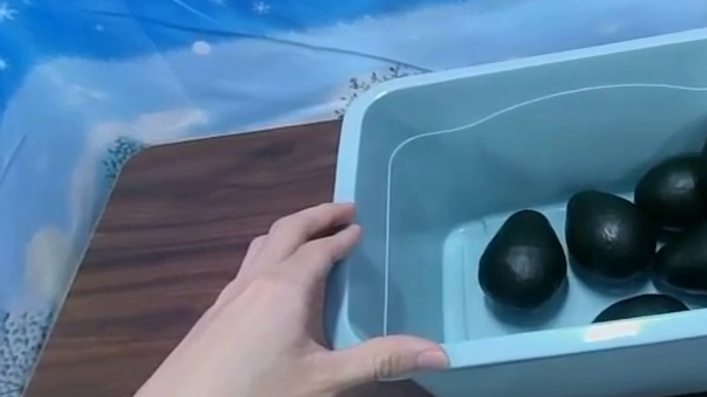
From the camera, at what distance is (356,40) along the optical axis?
65.0 centimetres

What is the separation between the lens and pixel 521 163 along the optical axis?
0.568 m

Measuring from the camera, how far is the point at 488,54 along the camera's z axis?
64.1 centimetres

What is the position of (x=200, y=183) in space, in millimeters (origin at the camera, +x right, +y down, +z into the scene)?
(-148, -18, 741)

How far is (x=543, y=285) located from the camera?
0.479m

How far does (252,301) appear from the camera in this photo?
0.308 meters

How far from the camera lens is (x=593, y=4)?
58.8 cm

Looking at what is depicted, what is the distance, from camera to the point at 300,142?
72.2 centimetres

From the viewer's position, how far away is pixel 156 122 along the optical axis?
74.7cm

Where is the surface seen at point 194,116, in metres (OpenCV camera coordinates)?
(-0.155, -0.093, 0.736)

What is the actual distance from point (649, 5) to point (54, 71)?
0.567 meters

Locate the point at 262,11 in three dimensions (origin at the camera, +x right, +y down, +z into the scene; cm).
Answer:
(-7.8, -18.5, 62.5)

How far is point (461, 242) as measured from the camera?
57.0cm
